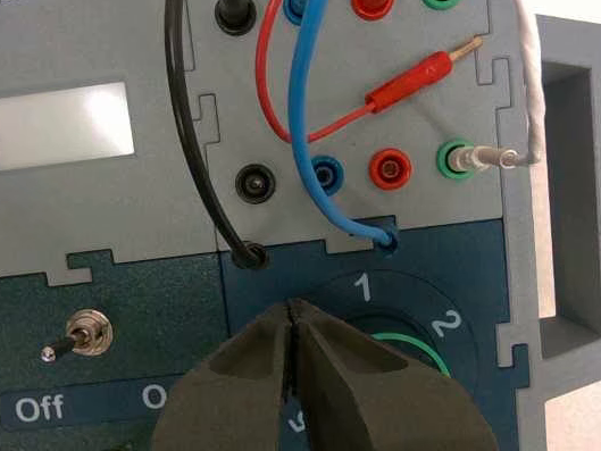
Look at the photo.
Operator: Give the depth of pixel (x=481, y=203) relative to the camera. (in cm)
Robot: 17.1 cm.
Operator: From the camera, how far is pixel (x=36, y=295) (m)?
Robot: 0.165 m.
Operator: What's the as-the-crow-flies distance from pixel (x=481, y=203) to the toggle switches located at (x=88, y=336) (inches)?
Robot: 5.7 in.
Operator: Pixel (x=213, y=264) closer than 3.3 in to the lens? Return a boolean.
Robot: False
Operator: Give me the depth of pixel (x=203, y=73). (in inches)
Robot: 6.4 in.
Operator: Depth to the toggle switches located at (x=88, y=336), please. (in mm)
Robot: 164 mm.
